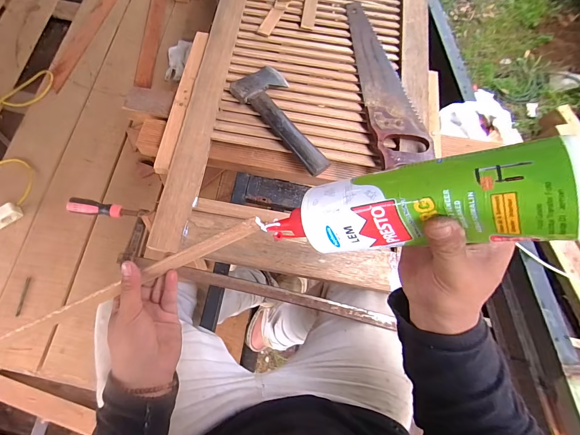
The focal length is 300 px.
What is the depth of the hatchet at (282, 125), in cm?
62.1
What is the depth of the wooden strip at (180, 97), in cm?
64.4
